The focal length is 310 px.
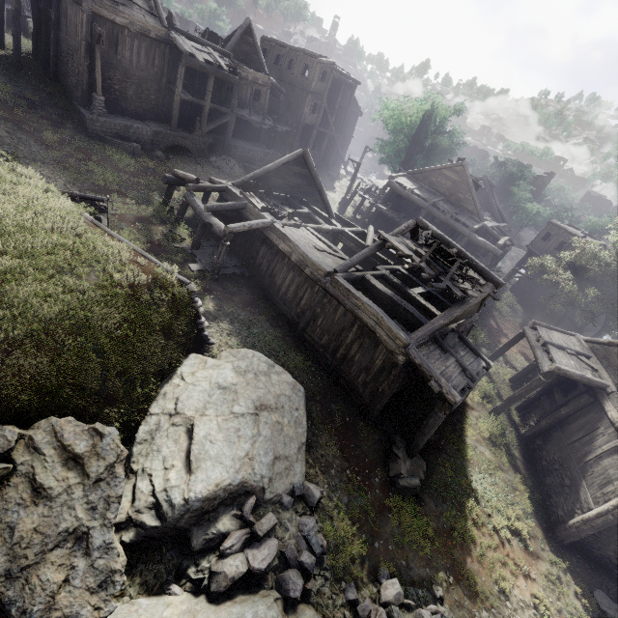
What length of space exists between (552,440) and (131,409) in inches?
712

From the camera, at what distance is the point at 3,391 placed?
618 centimetres

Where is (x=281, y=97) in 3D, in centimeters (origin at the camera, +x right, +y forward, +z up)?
(-271, 3047, 2090)

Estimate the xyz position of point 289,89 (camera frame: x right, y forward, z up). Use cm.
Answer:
(-208, 3244, 2306)

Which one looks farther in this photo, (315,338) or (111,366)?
(315,338)

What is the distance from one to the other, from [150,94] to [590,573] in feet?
119

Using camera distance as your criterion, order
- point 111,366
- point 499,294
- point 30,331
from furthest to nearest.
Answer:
point 499,294 > point 111,366 > point 30,331

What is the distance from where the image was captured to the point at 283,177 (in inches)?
803

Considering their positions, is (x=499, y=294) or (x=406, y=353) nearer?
(x=406, y=353)

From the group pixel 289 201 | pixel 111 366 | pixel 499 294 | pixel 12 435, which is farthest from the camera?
pixel 499 294

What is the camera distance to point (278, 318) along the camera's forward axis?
15.5 metres

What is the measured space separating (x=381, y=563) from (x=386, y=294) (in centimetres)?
977

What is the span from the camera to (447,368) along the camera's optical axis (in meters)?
11.7

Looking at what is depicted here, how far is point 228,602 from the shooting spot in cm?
661

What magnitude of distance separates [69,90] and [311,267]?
74.1 ft

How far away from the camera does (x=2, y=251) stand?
24.8 feet

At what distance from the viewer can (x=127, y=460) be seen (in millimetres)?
8062

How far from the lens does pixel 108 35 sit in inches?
776

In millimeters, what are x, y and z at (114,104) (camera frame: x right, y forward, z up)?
(-13883, 22047, 14572)

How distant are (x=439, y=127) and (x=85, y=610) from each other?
45.8 meters

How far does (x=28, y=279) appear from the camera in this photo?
7234 millimetres

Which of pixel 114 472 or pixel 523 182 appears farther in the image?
pixel 523 182

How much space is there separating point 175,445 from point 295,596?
456 cm
